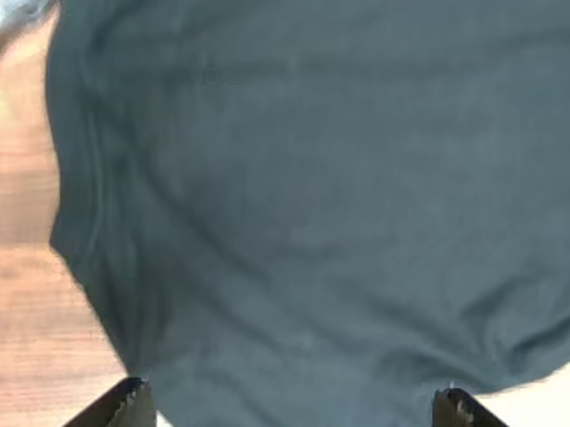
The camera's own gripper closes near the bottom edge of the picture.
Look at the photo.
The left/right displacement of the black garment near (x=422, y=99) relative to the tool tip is 7 centimeters right.
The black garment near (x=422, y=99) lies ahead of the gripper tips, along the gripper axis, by 25 centimeters.
